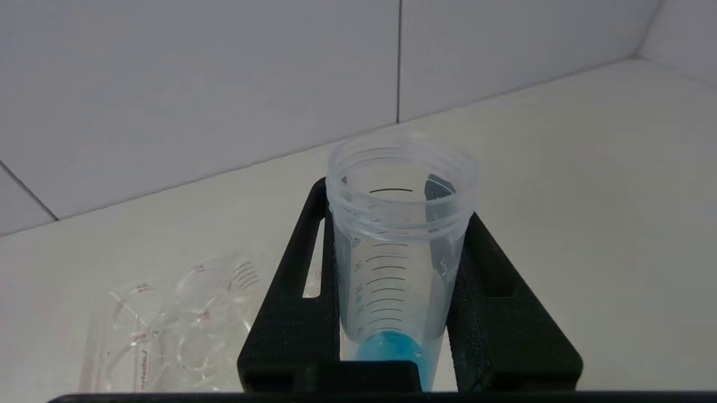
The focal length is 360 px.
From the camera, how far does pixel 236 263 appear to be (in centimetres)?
33.5

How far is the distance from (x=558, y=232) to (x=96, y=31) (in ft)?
1.423

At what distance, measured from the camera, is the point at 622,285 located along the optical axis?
298 mm

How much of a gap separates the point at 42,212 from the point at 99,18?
8.73 inches

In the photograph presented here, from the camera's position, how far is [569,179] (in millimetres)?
387

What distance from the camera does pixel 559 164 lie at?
15.86 inches

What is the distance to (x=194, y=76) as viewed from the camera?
33.5 cm

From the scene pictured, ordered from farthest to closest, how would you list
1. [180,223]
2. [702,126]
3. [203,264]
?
1. [702,126]
2. [180,223]
3. [203,264]

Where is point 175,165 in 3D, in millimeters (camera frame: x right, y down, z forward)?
(-196, -36, 393)

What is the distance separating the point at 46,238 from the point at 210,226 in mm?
172

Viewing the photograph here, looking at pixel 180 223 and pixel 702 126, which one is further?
pixel 702 126

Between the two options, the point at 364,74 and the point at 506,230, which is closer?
the point at 506,230

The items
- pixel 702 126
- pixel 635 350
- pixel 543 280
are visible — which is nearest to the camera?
pixel 635 350

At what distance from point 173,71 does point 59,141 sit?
0.125 metres

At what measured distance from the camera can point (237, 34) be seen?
32.5 centimetres

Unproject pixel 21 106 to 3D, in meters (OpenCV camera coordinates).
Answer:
(-0.280, -0.078, 0.301)

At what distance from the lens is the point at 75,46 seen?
0.940 ft

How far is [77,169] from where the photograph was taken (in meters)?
0.356

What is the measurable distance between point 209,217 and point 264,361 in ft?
1.122

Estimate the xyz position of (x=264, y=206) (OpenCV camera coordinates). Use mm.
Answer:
(-96, 8, 383)

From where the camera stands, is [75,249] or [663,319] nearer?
[663,319]

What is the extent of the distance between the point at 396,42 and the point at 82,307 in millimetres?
395

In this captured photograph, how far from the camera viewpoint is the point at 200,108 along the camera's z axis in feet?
1.176
